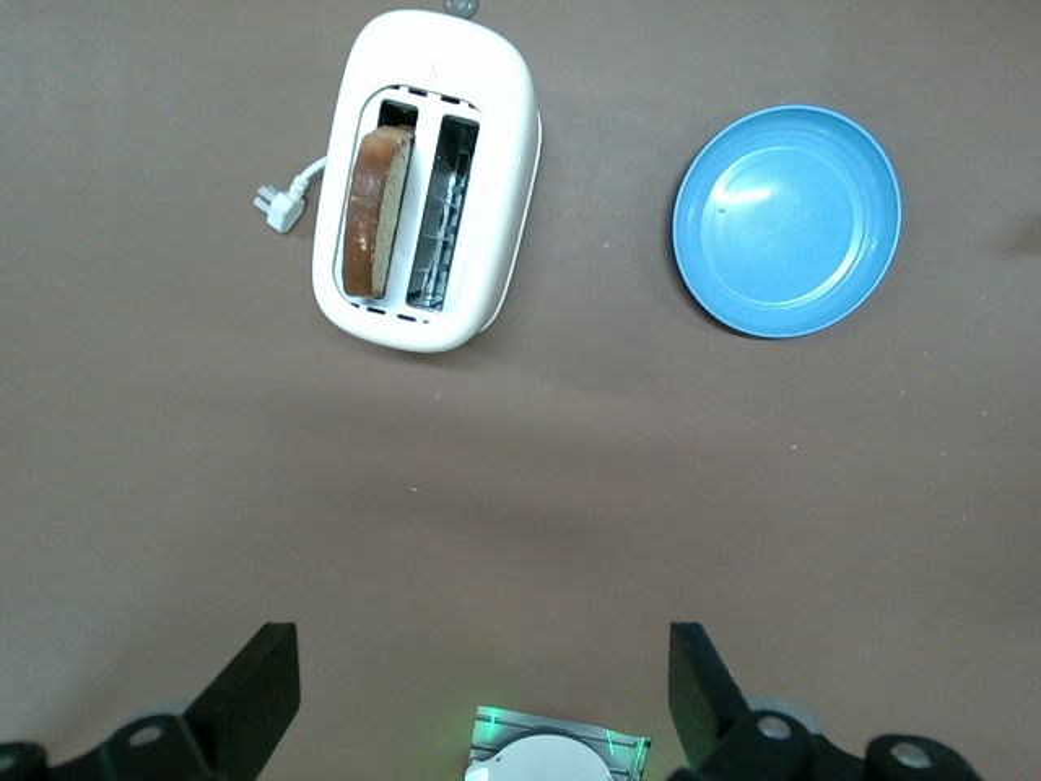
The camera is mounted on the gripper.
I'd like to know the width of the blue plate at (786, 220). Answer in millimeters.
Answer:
It measures about 196 millimeters.
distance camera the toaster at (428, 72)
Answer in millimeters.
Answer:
Roughly 403 millimeters from the viewpoint.
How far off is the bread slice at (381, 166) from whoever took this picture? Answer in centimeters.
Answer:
Around 36.6 centimeters.
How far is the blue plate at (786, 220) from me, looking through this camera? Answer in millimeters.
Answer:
That's 565 millimeters.
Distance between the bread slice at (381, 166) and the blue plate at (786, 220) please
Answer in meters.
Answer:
They're about 0.377 meters apart.
